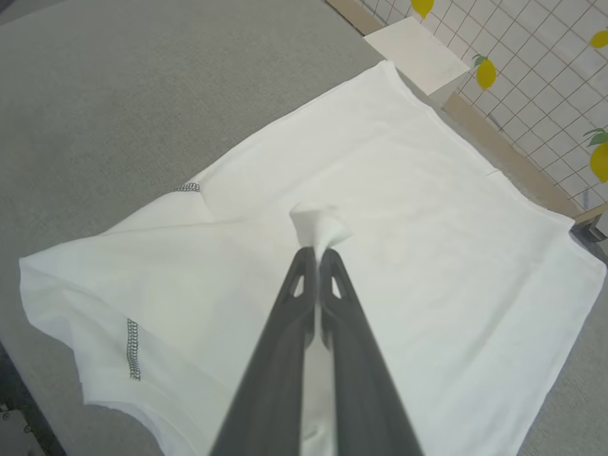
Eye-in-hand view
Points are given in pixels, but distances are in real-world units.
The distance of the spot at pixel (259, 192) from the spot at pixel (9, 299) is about 8.5 inches.
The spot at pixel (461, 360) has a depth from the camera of 10.3 inches.
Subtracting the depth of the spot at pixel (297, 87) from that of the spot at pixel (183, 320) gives -4.4 inches.
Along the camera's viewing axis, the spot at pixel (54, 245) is 10.0 inches out.
